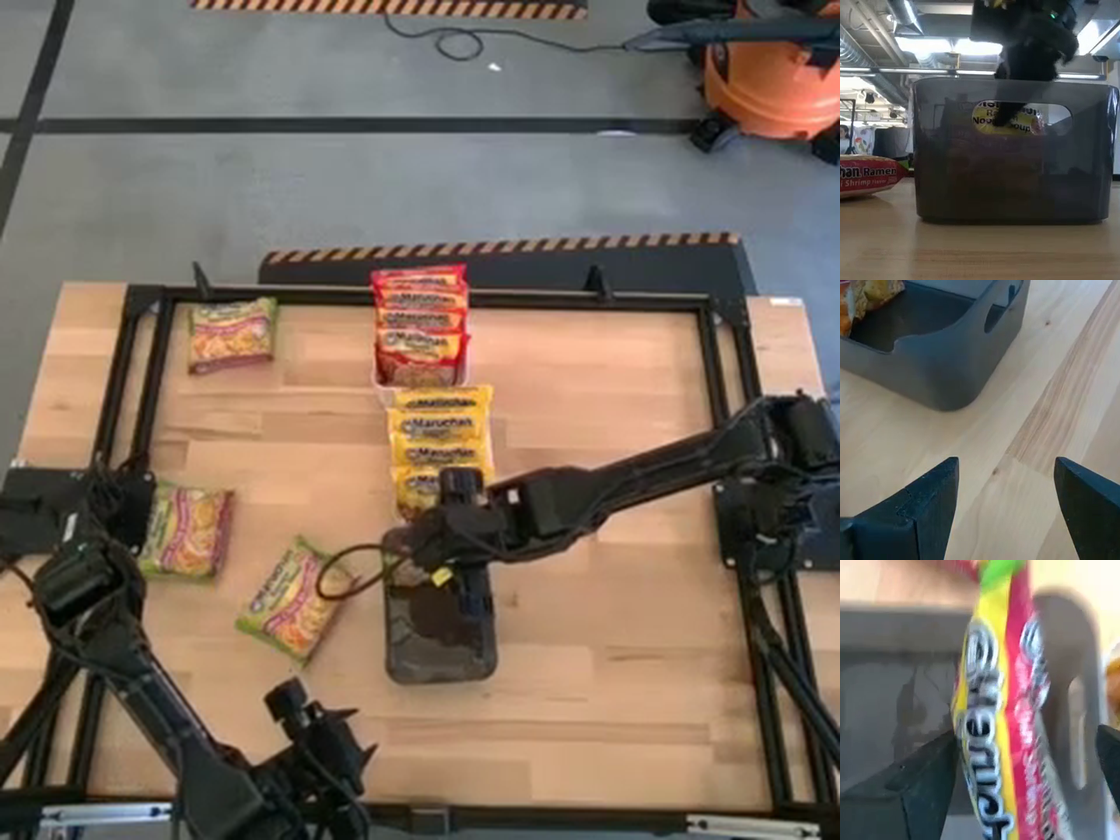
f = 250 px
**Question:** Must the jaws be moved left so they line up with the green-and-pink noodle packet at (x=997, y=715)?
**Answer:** Yes.

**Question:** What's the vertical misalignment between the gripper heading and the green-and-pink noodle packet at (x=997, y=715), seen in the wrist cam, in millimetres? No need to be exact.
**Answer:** Up: 21 millimeters.

